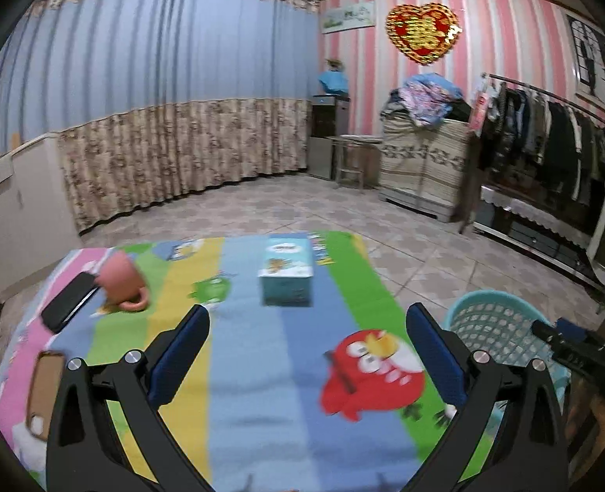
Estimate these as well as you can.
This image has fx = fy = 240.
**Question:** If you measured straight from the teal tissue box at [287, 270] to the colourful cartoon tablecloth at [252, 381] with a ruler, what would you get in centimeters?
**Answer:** 15.9 centimeters

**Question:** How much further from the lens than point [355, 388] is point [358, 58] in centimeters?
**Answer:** 191.3 centimeters

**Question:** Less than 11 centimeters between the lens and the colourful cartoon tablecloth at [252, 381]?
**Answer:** no

